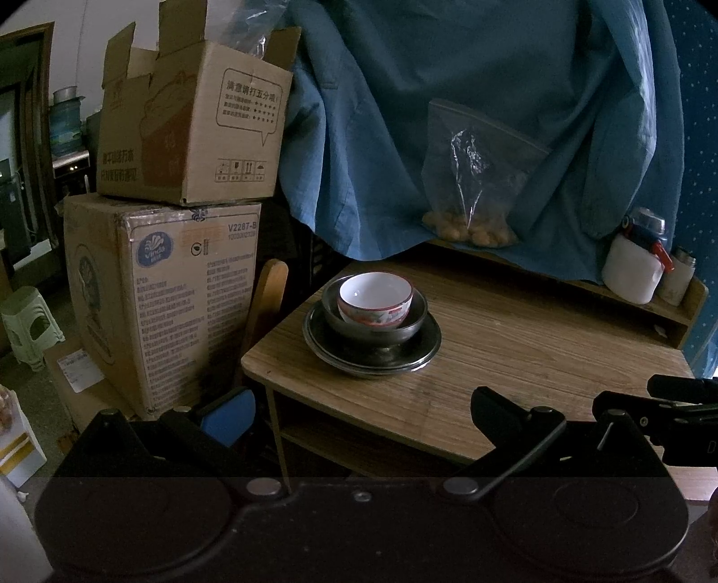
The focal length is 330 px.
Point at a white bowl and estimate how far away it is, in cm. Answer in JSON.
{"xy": [375, 298], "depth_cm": 36.7}
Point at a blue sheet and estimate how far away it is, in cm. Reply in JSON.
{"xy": [584, 77], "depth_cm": 33.5}
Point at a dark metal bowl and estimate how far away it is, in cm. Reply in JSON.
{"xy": [352, 331], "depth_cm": 34.1}
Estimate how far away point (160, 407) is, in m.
0.354
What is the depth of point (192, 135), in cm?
27.8
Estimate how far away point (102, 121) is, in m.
0.337
